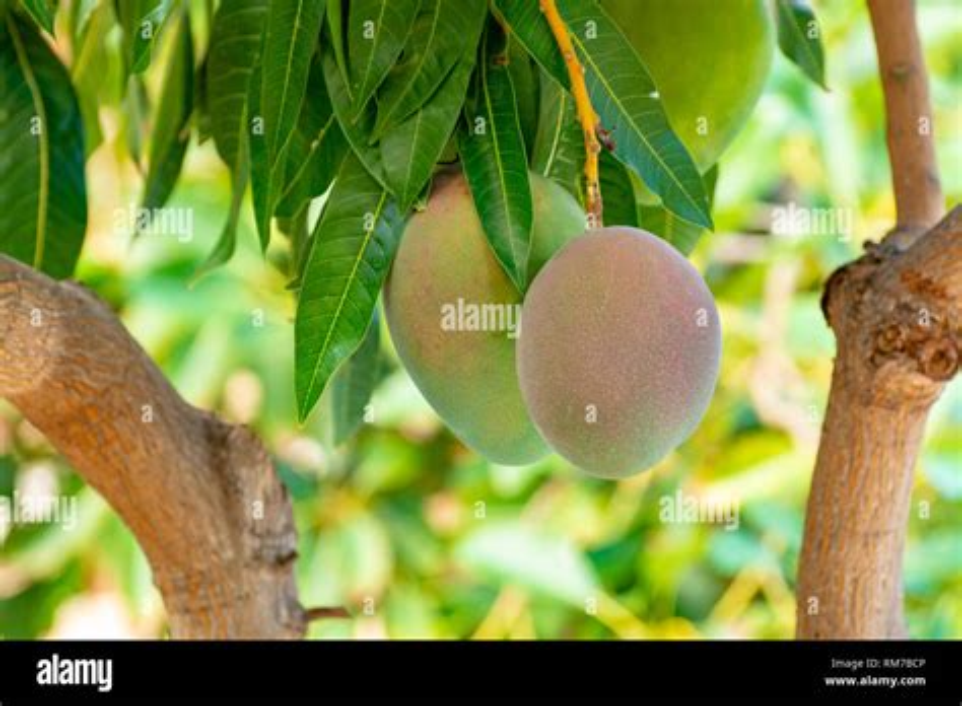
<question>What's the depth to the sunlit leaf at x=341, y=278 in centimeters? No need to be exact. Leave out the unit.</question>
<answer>92</answer>
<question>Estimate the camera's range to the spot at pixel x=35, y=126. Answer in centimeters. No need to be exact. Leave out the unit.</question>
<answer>112</answer>
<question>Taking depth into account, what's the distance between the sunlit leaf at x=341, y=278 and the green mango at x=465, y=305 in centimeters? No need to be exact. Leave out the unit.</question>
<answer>5</answer>
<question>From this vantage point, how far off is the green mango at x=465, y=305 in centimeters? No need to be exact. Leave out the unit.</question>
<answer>90</answer>
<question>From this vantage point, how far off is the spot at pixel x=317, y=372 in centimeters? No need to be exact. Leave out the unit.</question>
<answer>90</answer>
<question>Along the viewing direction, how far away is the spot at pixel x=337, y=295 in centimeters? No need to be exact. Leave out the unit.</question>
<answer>91</answer>
